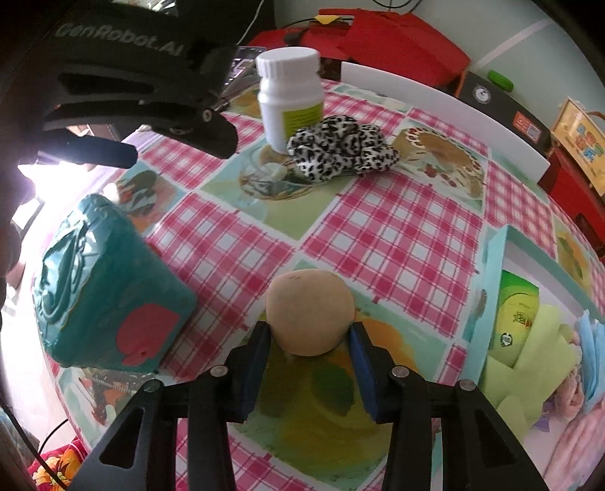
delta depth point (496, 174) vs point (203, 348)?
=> About 65 millimetres.
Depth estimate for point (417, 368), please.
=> About 118 millimetres.
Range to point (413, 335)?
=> About 127 millimetres.
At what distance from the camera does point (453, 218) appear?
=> About 169 millimetres.
